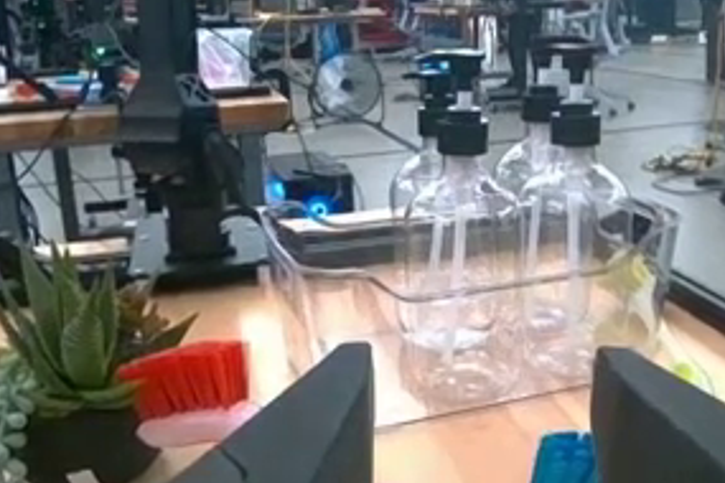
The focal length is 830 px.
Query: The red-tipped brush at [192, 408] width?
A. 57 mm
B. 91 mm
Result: A.
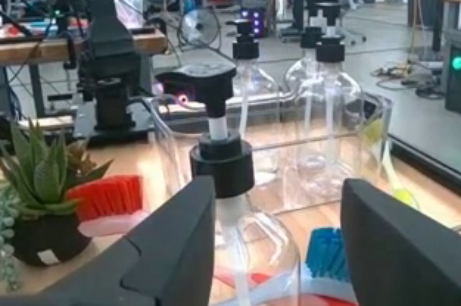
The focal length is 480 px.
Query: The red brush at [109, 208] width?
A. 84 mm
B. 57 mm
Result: B.
